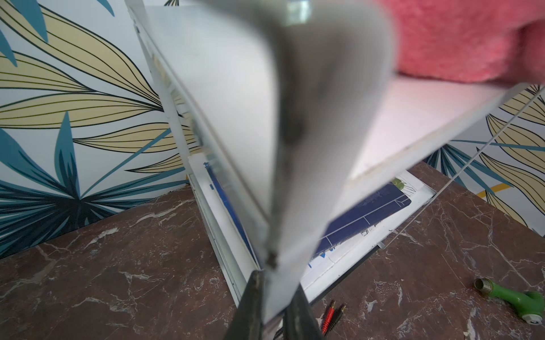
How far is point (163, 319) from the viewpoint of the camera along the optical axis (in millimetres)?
296

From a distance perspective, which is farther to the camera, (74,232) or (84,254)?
(74,232)

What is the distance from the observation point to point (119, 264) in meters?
0.343

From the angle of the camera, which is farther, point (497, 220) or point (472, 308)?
point (497, 220)

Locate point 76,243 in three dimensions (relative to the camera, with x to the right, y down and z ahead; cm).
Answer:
(-37.2, 13.3, 36.2)

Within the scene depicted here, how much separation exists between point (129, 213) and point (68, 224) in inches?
4.26

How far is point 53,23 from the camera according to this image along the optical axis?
0.238 metres

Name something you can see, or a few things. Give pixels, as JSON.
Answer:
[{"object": "green fitting", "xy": [513, 297]}, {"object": "cloth", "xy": [456, 38]}, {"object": "blue book", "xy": [369, 212]}]

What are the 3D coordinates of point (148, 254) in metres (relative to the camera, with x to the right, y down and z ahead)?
(-0.233, 0.151, 0.358)

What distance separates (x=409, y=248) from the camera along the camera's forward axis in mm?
404

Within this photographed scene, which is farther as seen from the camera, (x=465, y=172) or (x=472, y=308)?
(x=465, y=172)

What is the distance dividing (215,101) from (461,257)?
56.8cm

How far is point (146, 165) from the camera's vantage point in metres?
0.407

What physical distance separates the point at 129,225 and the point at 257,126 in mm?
457

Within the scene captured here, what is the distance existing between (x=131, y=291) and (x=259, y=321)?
377mm

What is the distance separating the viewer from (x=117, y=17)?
0.266 m

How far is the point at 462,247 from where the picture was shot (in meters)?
0.414

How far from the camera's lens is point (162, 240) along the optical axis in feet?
1.240
